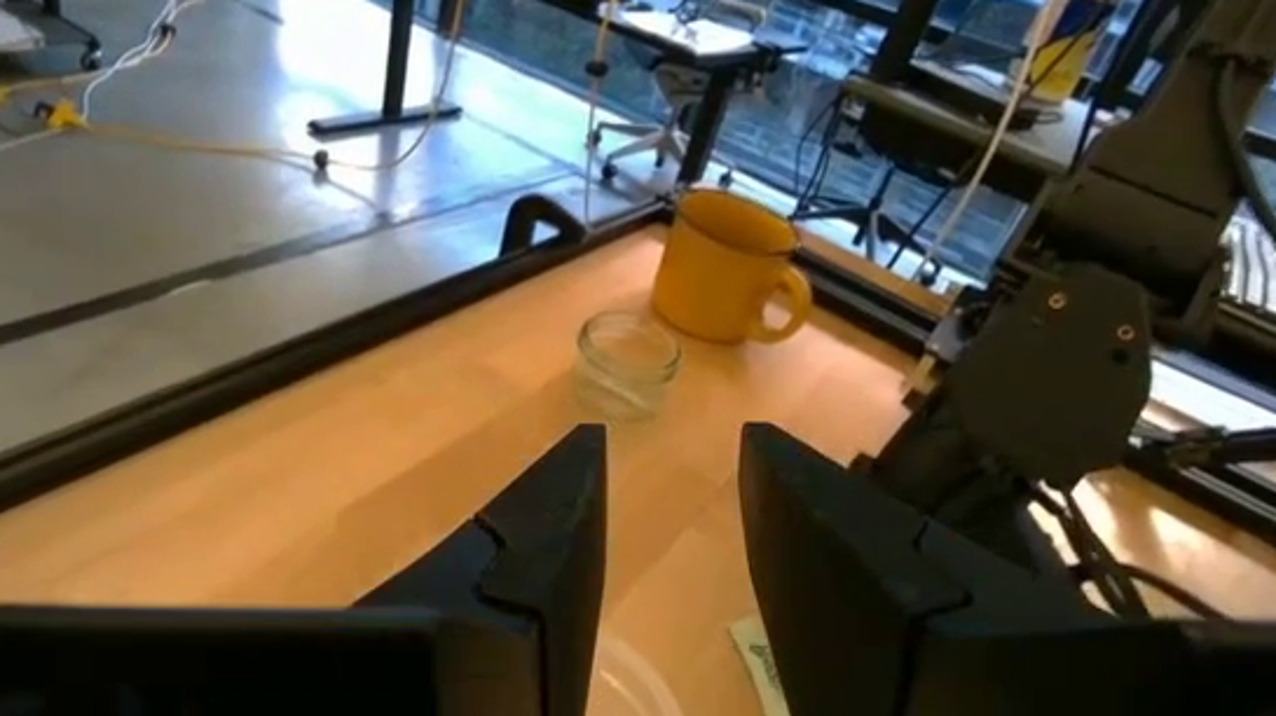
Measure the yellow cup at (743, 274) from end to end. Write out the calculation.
Real size ~ 12.4 cm
Edges: (666, 250), (811, 296)
Size in pixels = sqrt((811 - 666)**2 + (296 - 250)**2) = 152 px
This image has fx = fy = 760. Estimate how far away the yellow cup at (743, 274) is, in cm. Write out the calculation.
Depth = focal length * real size / size in pixels = 760 * 12.4 / 152 = 62.0 cm
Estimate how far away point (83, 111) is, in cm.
262.8
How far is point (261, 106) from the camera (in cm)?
302.7
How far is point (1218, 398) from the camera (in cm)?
75.4
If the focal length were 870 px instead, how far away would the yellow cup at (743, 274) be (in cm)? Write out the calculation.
Depth = focal length * real size / size in pixels = 870 * 12.4 / 152 = 71.0 cm
